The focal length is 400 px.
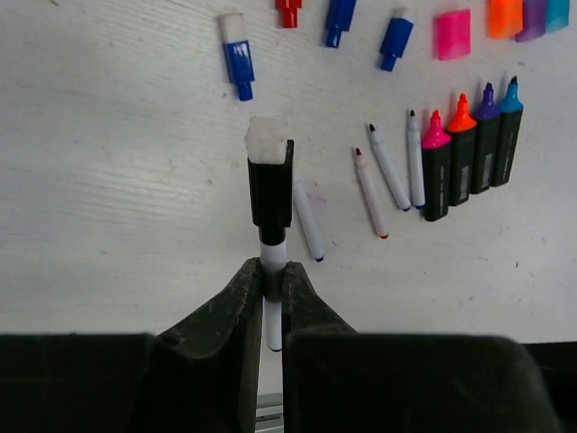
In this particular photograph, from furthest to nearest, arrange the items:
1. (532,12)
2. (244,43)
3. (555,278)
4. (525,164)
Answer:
(555,278), (525,164), (532,12), (244,43)

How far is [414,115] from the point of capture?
1.026 ft

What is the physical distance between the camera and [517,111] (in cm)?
33.9

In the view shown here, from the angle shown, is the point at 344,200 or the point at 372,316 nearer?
the point at 344,200

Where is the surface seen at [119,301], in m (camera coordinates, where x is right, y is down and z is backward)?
(-0.114, 0.057, -0.263)

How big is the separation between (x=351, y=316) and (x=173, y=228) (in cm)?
19.4

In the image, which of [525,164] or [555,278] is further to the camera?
[555,278]

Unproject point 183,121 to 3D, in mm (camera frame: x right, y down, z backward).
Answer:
(-63, -57, -238)

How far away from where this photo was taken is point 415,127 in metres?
0.31

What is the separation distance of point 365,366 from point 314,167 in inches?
10.34

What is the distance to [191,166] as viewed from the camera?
25.1cm

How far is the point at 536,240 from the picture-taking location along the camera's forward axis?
0.46 metres

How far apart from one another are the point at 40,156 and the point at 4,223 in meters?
0.04

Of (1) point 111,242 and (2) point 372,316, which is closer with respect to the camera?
(1) point 111,242

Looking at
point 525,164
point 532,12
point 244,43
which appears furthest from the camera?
point 525,164

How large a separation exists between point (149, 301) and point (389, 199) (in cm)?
20.7

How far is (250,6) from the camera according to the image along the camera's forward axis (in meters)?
0.23

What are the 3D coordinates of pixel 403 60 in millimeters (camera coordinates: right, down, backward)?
(85, -114, -290)

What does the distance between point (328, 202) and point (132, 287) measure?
0.15m

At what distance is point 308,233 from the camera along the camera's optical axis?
1.000ft

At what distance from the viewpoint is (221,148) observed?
0.26m

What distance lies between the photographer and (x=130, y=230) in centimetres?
24.8

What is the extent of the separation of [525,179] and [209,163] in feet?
1.10
